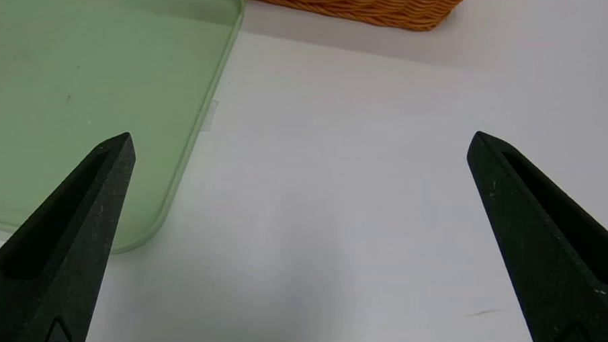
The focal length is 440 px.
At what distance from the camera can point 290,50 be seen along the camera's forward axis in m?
0.371

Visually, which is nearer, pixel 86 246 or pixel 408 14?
pixel 86 246

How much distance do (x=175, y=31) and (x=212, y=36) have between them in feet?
0.110

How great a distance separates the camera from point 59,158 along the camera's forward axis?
286 mm

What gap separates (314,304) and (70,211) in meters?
0.191

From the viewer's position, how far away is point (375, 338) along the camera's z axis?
0.820 feet

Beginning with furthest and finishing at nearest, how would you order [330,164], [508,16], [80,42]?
[508,16] → [80,42] → [330,164]

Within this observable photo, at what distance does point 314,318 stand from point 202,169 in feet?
0.403

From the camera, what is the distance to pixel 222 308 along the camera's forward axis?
248mm

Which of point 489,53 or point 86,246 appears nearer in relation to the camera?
point 86,246

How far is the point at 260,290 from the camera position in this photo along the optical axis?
10.10 inches

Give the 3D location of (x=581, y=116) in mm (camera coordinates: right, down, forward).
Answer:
(218, -43, 364)

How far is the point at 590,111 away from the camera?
36.9 cm

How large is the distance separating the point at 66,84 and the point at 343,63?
0.224 m

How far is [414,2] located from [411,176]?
0.151 m

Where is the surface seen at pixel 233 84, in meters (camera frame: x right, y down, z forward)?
(-0.057, -0.069, 0.344)

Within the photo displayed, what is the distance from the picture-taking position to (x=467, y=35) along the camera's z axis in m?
0.407

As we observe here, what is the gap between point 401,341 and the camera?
250 mm

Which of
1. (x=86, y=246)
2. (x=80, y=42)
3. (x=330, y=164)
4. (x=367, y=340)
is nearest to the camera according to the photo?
(x=86, y=246)

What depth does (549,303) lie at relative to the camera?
8.8 cm

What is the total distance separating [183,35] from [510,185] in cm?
32.4

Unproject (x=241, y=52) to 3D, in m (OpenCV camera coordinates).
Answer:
(-0.053, -0.100, 0.364)

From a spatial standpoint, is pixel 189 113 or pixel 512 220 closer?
pixel 512 220
